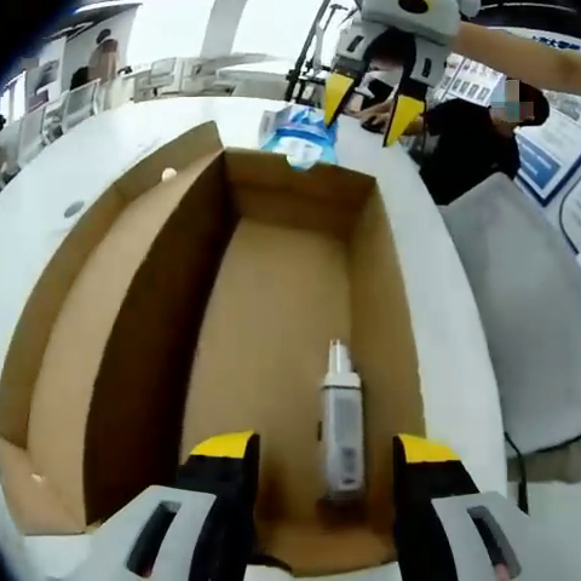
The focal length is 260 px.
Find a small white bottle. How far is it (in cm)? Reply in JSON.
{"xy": [343, 424], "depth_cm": 15.6}
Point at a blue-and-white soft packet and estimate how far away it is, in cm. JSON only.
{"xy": [303, 134], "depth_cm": 37.1}
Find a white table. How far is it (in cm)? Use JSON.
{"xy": [435, 242], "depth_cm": 36.1}
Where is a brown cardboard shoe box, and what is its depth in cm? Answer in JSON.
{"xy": [289, 303], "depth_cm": 22.8}
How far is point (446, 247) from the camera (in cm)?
36.5
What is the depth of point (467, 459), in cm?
19.5
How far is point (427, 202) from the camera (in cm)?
43.8
